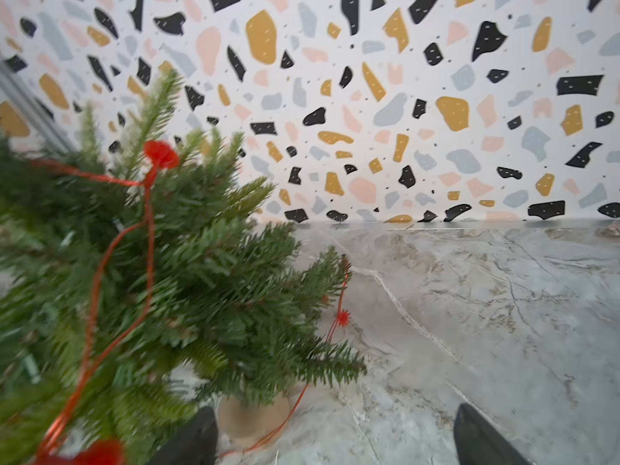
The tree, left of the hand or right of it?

Left

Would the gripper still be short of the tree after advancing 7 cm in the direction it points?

Yes

